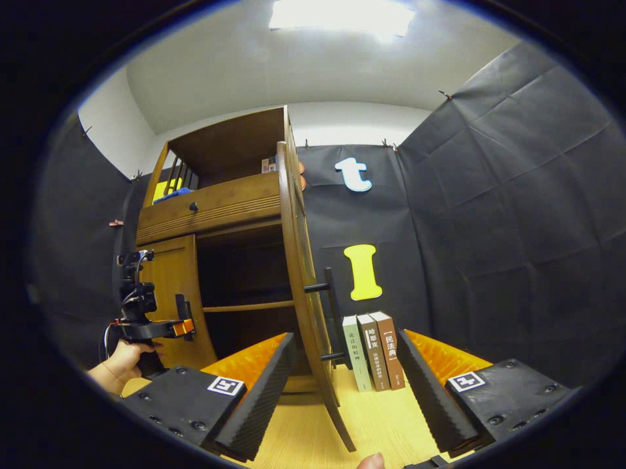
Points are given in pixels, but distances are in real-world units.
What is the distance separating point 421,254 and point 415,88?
2.784m

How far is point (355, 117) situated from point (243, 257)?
91.15 inches

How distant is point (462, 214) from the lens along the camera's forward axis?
81.0cm

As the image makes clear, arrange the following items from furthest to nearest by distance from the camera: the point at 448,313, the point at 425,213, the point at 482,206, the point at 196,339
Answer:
the point at 425,213, the point at 448,313, the point at 482,206, the point at 196,339

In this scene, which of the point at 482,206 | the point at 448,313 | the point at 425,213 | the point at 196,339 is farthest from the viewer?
the point at 425,213

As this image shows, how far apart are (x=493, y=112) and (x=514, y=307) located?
982 millimetres

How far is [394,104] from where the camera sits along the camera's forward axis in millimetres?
2371

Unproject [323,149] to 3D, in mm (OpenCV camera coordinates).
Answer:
(57, -710, 1420)

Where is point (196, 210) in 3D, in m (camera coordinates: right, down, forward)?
(-0.350, -0.081, 0.552)

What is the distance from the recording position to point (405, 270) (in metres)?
1.072

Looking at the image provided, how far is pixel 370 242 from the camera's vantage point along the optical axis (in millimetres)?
1130

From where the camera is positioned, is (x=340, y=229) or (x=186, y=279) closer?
(x=186, y=279)

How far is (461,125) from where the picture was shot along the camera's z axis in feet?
2.393

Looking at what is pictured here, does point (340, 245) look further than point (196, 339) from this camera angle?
Yes

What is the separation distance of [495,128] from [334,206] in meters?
1.005

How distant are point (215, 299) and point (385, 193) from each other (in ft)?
3.796

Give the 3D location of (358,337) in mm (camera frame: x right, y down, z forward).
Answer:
(115, 318, 496)

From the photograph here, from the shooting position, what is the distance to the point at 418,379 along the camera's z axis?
76mm

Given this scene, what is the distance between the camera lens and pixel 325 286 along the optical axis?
8.58 inches

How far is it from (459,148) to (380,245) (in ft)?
2.486

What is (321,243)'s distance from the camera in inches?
44.56

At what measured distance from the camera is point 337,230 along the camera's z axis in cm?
115.5

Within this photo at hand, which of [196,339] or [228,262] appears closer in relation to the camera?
[196,339]
